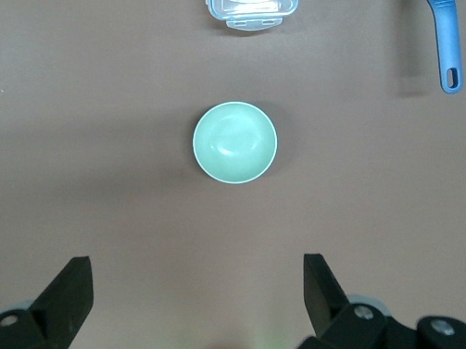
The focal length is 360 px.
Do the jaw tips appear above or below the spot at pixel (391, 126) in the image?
Below
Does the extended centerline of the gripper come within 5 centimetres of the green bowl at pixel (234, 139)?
Yes
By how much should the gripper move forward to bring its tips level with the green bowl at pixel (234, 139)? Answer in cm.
44.7 centimetres
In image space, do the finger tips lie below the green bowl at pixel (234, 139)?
Yes
